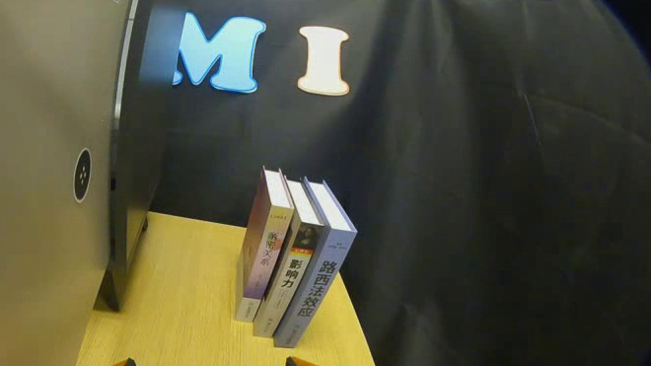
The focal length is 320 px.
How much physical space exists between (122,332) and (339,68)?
1010mm

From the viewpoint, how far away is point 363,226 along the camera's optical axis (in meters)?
0.98

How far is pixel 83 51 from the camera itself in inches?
5.80

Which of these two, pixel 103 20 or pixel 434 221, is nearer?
pixel 103 20

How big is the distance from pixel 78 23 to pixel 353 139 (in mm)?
923

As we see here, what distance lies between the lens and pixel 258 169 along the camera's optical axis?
0.89 meters

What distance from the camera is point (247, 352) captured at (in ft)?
1.28

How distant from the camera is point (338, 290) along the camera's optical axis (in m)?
0.62

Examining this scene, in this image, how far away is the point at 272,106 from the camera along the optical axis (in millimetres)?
902

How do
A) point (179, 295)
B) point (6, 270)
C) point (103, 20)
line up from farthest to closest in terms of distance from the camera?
point (179, 295) → point (103, 20) → point (6, 270)

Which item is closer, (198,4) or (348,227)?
(348,227)

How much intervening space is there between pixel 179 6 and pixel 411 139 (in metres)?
0.76

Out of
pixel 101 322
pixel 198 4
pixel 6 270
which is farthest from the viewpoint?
pixel 198 4

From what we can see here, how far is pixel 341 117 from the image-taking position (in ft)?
3.28

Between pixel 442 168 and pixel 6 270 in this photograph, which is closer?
pixel 6 270

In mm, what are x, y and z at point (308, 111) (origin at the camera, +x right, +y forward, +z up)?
(-42, 951, 245)

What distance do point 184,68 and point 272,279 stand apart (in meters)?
0.72

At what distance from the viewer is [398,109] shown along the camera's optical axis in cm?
100.2

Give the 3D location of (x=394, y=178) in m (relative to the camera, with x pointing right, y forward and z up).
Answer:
(0.214, 0.959, 0.021)

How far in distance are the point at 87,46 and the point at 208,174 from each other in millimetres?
708

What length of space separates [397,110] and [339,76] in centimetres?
22.0

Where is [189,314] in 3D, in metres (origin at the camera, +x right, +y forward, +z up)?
(-0.199, 0.414, -0.231)

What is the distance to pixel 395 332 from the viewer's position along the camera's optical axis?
826 mm
